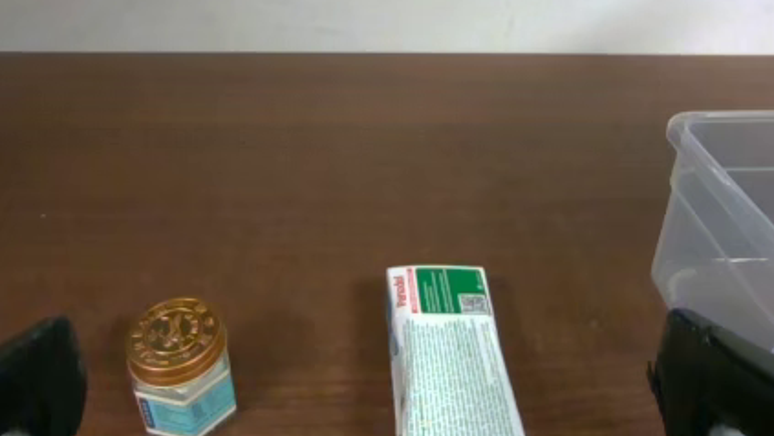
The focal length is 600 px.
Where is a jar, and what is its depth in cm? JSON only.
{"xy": [176, 343], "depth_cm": 24.2}
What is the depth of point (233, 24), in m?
0.62
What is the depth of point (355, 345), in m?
0.30
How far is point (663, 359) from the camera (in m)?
0.09
